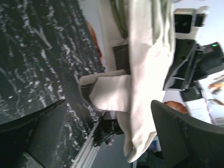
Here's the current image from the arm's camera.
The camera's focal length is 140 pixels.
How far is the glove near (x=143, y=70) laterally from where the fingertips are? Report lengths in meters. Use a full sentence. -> Centering the tool tip on the glove near (x=143, y=70) calls for a sideways translation of 0.040 meters right.
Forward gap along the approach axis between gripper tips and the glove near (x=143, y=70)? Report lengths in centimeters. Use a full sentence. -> Looking down the gripper's axis, the fingertips are behind the glove near (x=143, y=70) by 3.3 centimeters.
